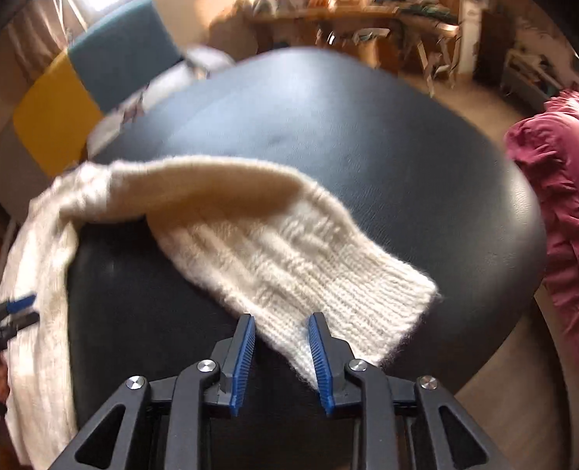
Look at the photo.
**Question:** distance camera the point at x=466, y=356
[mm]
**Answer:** 99 mm

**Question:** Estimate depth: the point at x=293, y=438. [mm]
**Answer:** 97 mm

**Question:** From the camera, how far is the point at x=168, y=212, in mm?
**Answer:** 177 mm

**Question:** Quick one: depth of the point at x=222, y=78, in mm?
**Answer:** 345 mm

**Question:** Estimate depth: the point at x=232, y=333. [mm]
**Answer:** 132 mm

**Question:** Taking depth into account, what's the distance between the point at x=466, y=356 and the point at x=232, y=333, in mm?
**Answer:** 146 mm

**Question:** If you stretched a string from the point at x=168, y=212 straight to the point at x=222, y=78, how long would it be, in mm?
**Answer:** 312 mm

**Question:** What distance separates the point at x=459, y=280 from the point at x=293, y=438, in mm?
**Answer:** 139 mm

